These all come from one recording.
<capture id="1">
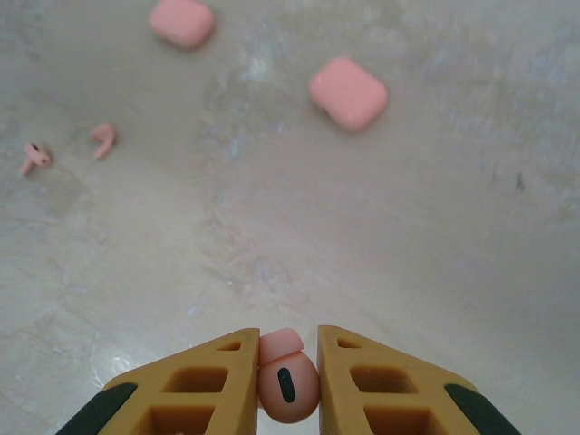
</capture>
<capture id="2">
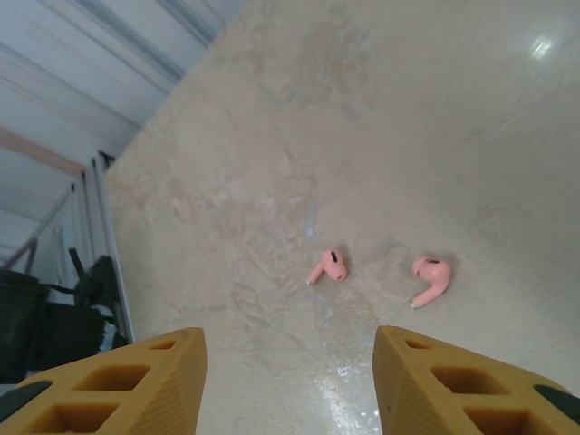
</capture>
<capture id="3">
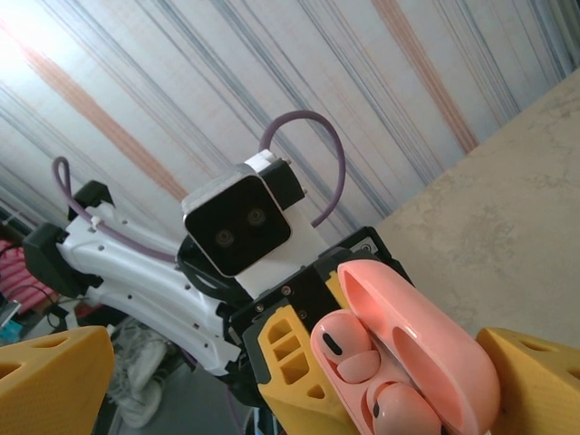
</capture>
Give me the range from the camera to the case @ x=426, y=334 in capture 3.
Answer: 8.2 cm
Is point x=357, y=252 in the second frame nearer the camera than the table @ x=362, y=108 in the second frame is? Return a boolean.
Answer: true
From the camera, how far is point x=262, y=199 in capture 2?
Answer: 31.9 cm
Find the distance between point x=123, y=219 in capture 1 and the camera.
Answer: 29.7 cm
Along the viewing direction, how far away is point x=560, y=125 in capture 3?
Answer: 58.0 cm
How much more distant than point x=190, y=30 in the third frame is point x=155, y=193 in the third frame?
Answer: 10.7 cm
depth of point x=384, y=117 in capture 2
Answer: 27.3 cm
